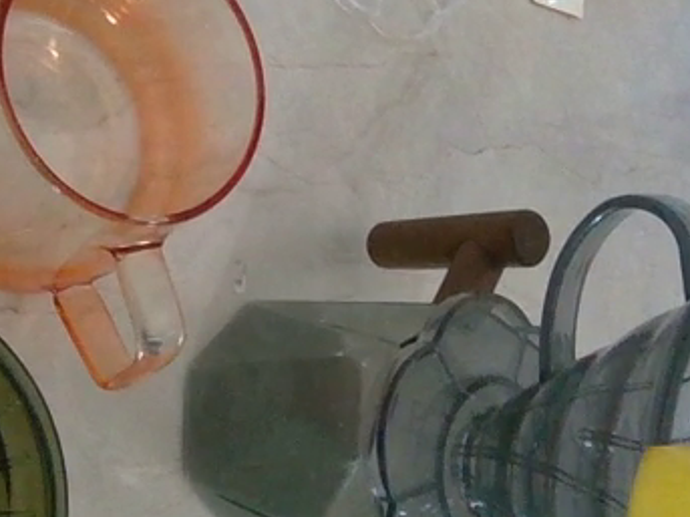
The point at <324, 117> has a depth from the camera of 34 cm.
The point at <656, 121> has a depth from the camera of 53 cm.
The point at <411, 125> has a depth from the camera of 37 cm.
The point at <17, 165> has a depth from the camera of 25 cm.
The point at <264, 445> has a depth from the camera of 25 cm.
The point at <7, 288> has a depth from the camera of 24 cm.
